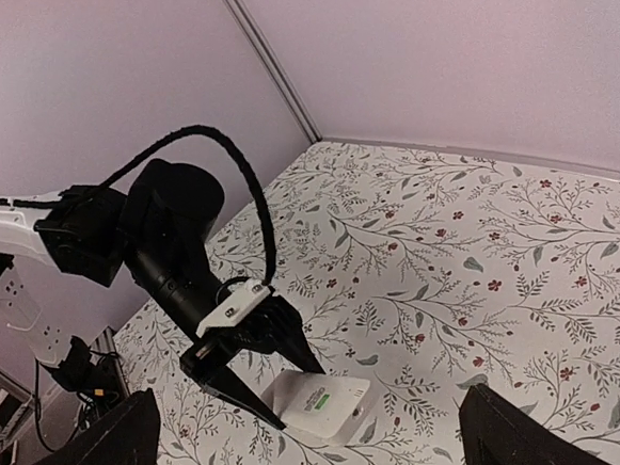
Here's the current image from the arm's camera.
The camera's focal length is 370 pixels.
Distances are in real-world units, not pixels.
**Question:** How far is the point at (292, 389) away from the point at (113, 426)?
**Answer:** It comes to 250 millimeters.

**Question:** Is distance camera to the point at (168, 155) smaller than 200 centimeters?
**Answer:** Yes.

